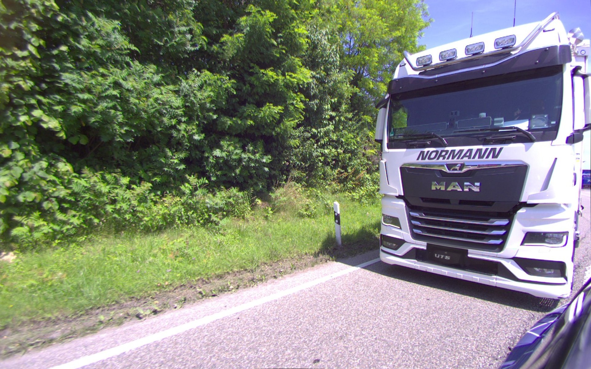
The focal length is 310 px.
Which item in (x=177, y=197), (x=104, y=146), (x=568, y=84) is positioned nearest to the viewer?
(x=568, y=84)

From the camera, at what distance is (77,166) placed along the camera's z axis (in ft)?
20.7

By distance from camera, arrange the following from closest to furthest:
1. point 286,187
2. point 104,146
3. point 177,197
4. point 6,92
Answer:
1. point 6,92
2. point 104,146
3. point 177,197
4. point 286,187

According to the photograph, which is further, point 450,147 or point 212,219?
point 212,219

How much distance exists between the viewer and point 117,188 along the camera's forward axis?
6215mm

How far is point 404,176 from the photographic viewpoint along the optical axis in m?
4.88

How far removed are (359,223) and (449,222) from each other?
500 cm

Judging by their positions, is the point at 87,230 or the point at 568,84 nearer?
the point at 568,84

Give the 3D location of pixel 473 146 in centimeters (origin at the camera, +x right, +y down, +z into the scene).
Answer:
(248, -45, 417)

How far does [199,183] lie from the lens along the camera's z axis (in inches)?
280

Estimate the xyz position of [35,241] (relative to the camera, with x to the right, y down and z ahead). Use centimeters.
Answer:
(-437, 100, 522)

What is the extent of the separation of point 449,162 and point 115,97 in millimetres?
6717

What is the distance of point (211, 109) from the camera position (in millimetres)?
8284

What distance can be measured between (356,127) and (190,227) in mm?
8763

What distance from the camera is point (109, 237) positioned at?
596 cm

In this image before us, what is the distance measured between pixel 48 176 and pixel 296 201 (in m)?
6.40

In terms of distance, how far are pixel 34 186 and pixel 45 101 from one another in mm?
1621

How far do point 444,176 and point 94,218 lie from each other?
20.5ft

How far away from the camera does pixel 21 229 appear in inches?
189

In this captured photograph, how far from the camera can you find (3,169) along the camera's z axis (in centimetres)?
483

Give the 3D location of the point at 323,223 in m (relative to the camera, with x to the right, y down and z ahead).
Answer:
(0.94, 1.21, 9.03)

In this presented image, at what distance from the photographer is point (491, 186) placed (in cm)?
397

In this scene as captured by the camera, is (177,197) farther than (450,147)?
Yes
